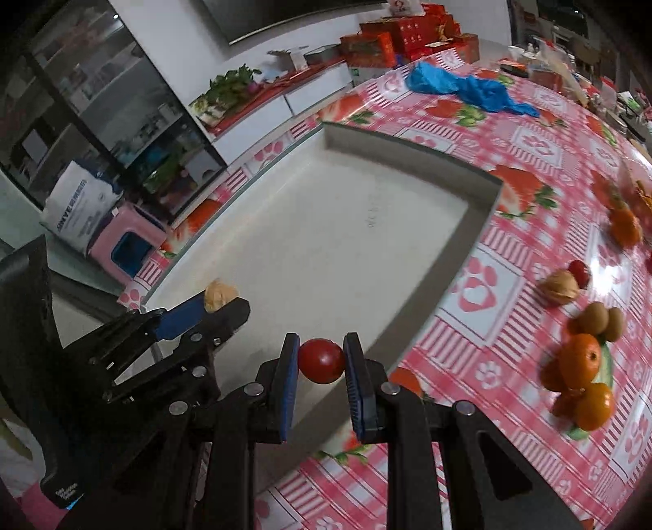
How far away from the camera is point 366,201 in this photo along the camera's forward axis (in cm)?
21.9

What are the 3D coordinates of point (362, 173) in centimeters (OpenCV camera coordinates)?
(4.4, -10.7, 23.7)

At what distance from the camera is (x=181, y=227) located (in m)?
0.242

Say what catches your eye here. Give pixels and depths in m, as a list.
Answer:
- small red tomato (321, 360): 0.107 m
- blue plastic bag (460, 87): 0.271 m
- husked fruit (219, 294): 0.156 m

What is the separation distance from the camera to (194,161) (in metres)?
1.202

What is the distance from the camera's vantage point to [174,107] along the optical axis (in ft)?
3.032

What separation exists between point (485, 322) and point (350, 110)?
0.307m

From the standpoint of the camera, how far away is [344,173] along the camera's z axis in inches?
9.67

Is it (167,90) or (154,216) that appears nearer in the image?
(167,90)

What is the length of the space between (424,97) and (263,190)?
0.300 m

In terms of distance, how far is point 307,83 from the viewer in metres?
1.290

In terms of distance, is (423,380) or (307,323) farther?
(307,323)

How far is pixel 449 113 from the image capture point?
259 mm

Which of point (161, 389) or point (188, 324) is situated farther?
point (188, 324)

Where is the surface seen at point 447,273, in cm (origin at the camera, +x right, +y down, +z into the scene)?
(9.3, -0.4, 16.6)

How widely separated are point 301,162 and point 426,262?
17.5 centimetres

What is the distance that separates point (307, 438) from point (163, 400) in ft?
0.324

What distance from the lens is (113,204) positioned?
2.603 ft
